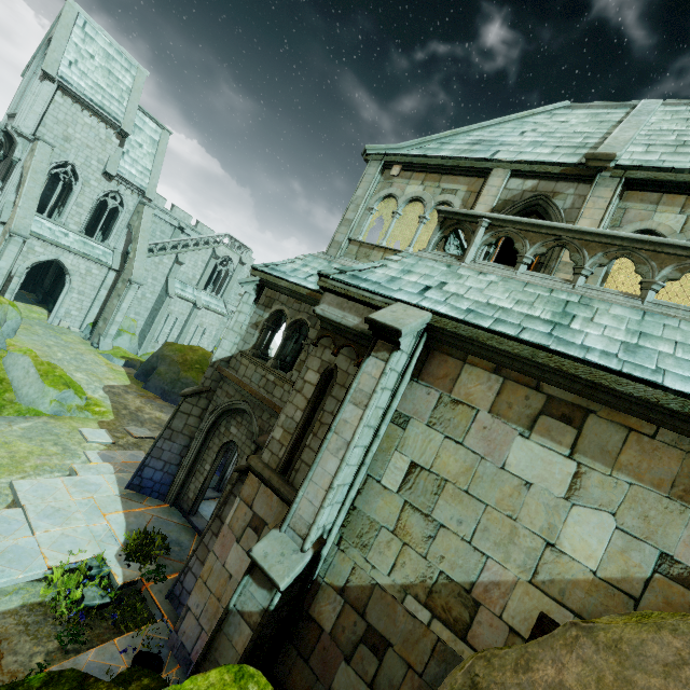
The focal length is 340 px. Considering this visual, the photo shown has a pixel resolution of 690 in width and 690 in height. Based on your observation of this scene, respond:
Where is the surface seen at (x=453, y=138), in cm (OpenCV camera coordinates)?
(401, -763, 1276)

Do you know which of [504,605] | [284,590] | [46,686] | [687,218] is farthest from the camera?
[687,218]

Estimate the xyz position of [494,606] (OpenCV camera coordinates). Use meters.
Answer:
(2.07, 3.63, 4.79)

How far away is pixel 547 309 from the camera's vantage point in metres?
5.73

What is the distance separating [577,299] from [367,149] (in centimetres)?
933

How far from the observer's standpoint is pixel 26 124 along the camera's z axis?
22.0 m

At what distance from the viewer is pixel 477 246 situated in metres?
7.17

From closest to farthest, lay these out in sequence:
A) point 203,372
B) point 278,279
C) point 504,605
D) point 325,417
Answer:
point 504,605, point 325,417, point 278,279, point 203,372

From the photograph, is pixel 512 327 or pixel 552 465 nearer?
pixel 552 465

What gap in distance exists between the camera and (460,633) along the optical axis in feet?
16.1

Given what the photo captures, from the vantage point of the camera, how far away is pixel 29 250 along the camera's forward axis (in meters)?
24.0

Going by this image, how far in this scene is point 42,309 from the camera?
2912 cm

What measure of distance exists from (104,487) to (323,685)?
9.11m

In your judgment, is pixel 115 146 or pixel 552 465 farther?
pixel 115 146

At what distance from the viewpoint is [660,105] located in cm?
1184

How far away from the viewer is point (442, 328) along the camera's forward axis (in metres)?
5.84

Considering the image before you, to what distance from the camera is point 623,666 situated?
2770 millimetres

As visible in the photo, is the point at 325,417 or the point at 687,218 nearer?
the point at 325,417

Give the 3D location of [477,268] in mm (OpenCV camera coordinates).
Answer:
(2632, -1515, 6875)

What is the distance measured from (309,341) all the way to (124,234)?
87.1ft

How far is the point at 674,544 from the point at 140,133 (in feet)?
123

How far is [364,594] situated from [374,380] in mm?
3509

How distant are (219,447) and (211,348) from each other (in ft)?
96.0
